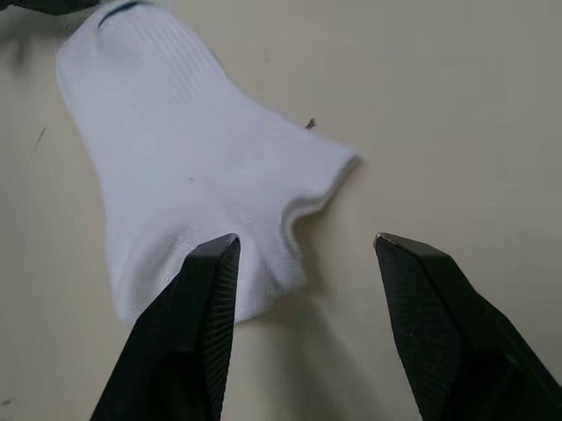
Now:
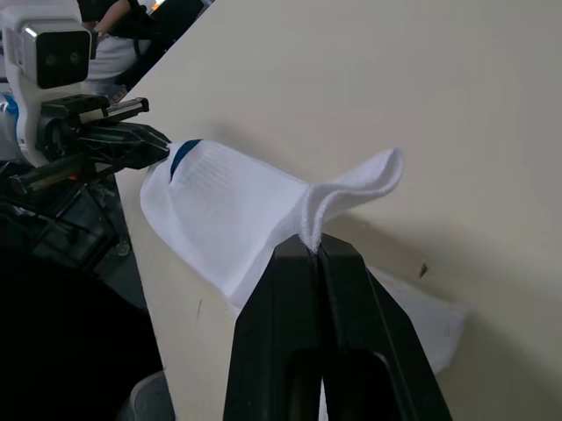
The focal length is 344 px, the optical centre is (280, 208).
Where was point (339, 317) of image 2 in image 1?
on the gripper
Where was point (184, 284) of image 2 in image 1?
[29, 106]
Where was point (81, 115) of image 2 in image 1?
out of view
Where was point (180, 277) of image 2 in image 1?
[26, 97]
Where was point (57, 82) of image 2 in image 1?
out of view
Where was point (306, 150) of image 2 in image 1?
out of view
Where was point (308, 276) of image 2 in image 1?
on the gripper
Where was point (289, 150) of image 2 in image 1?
out of view
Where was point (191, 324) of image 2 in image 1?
[27, 152]
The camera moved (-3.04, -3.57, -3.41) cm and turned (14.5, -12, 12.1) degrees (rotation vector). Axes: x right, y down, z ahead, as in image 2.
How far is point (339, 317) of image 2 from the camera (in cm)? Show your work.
In image 1: it moves with the camera, so can't triangulate
Depth by eye ~ 6.3 cm
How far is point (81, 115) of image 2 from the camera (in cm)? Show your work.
In image 1: out of view, so can't triangulate
Depth by eye ~ 24.3 cm
